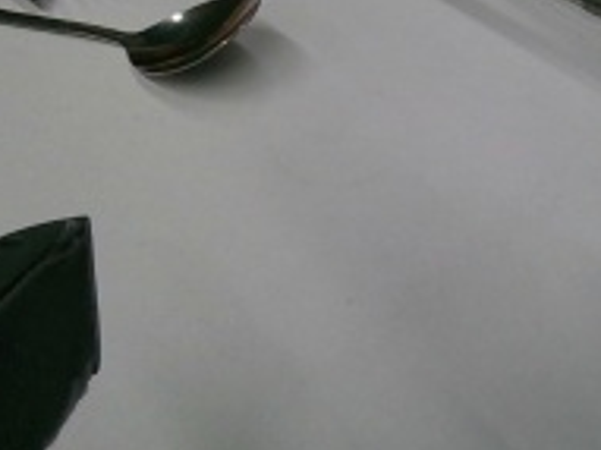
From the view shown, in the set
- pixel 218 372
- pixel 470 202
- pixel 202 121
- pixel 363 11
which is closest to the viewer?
pixel 218 372

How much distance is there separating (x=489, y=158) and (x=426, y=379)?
0.215 feet

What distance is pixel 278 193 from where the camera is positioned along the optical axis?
0.177 meters

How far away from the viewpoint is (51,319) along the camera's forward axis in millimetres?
75

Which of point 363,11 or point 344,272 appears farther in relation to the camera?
point 363,11

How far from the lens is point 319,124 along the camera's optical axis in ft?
0.631

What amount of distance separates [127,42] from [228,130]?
2.15 inches

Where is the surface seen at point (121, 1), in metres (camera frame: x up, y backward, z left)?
(0.079, -0.242, 0.063)

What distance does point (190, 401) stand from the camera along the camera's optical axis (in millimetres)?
144

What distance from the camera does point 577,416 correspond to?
133 mm

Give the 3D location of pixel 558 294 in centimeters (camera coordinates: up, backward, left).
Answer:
(-1.5, -15.0, -5.8)

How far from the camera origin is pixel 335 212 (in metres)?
0.171

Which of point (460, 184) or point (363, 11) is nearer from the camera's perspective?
point (460, 184)

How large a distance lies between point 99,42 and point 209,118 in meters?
0.058

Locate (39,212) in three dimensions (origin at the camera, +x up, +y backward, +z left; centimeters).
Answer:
(0.3, -18.2, 6.7)

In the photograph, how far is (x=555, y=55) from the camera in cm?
20.1

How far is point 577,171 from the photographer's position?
6.75 inches

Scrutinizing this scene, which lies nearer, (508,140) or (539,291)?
(539,291)

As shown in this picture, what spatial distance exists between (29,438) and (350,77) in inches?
6.04

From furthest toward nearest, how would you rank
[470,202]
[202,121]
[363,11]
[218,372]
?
[363,11], [202,121], [470,202], [218,372]

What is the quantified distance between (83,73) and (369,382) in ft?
0.451

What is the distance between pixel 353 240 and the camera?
0.165m
